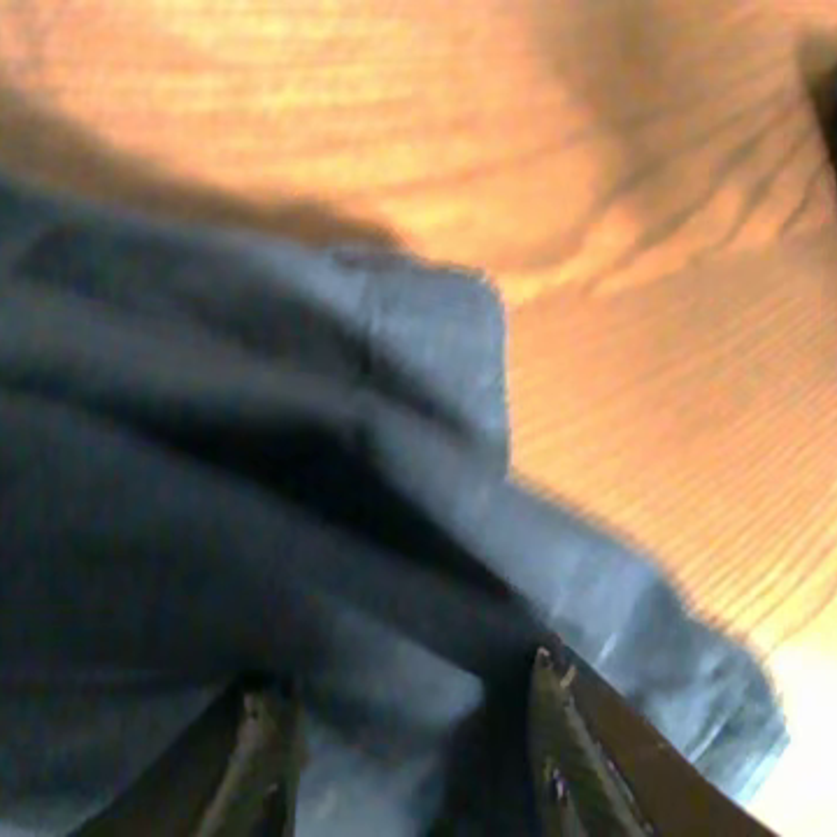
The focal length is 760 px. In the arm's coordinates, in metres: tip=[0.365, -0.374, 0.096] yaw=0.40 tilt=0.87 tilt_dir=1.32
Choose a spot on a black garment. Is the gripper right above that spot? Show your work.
Black garment: pixel (77, 438)
Going straight down, the gripper lands at: (227, 646)
Error right in the image ≈ -0.029 m
Error up in the image ≈ 0.037 m
Image right, in the arm's axes = (cos(yaw), sin(yaw)) = (cos(0.40), sin(0.40)) = (0.921, 0.389)
Image up, in the arm's axes = (-sin(yaw), cos(yaw)) = (-0.389, 0.921)
Move = error right × image right + error up × image up = -0.029 × (0.921, 0.389) + 0.037 × (-0.389, 0.921) = (-0.041, 0.023) m
Goal = tip + move = (0.365, -0.374) + (-0.041, 0.023) = (0.324, -0.351) m
Distance to move = √((-0.041)² + 0.023²) = 0.047 m
Lined up (within 0.02 m)? 0.047 ≥ 0.02, so no
